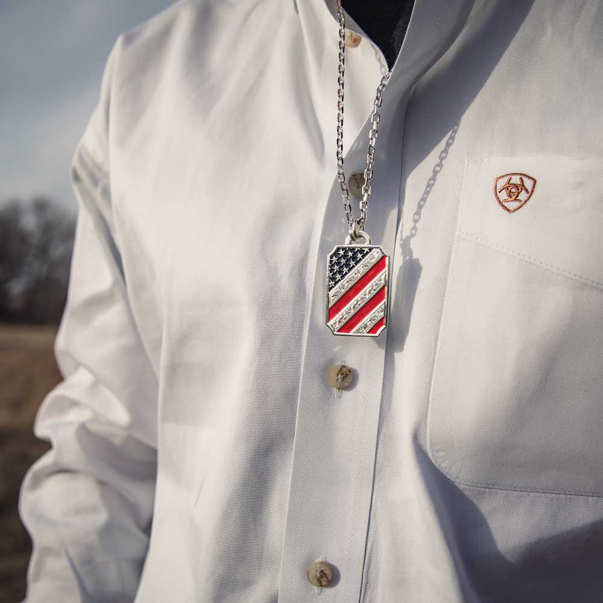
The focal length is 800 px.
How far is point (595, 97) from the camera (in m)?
0.335
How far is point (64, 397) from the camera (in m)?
0.448
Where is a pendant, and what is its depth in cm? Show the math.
Position in the image: (357, 288)
Edges: (356, 334), (360, 230)
Span in the image = sqrt((360 - 356)^2 + (334 - 230)^2) = 104 px
True span ≈ 4.4 cm
Depth = focal length * true span / span in the image = 800 * 4.4 / 104 = 33.8 cm
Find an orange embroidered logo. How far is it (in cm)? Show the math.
Position in the image: (514, 190)
Edges: (497, 200), (535, 178)
Span in the image = sqrt((535 - 497)^2 + (200 - 178)^2) = 44 px
True span ≈ 1.9 cm
Depth = focal length * true span / span in the image = 800 * 1.9 / 44 = 34.5 cm
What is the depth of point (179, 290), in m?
0.375
